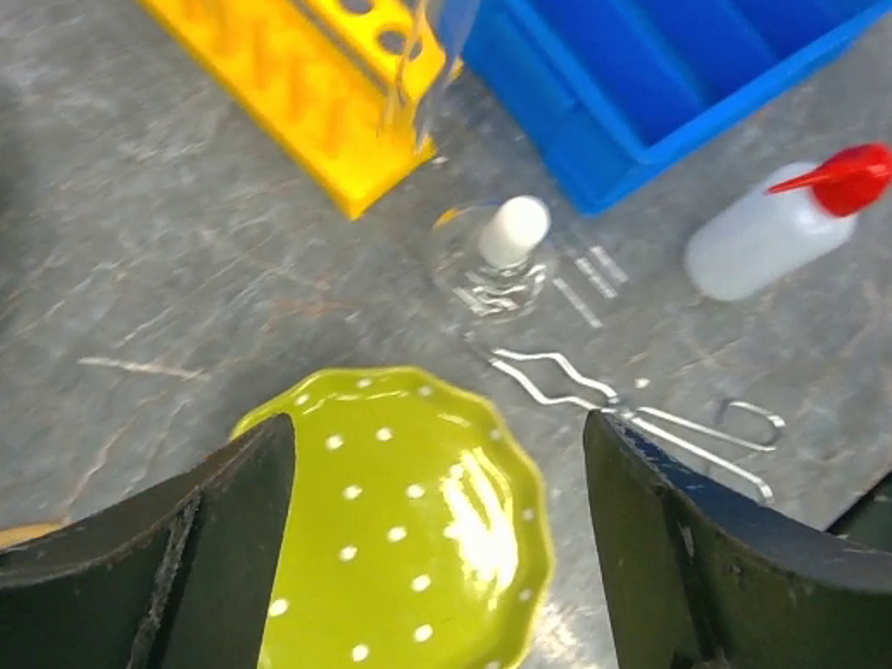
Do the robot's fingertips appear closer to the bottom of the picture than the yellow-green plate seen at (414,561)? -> no
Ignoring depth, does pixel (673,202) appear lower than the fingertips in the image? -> no
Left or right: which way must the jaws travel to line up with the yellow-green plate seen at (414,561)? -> left
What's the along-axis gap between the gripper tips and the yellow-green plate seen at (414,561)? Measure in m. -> 0.067
